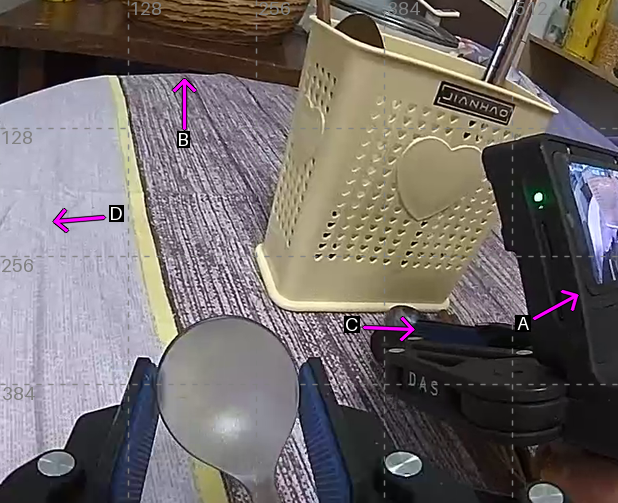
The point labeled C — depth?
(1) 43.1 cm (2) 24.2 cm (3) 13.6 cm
2
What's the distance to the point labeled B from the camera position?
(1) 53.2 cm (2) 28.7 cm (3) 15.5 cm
1
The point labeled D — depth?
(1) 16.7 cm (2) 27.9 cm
2
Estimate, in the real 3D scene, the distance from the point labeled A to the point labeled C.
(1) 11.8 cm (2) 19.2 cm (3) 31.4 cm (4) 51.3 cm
1
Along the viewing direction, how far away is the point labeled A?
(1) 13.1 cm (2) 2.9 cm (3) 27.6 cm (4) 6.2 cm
1
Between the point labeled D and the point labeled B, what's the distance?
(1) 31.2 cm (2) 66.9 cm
1
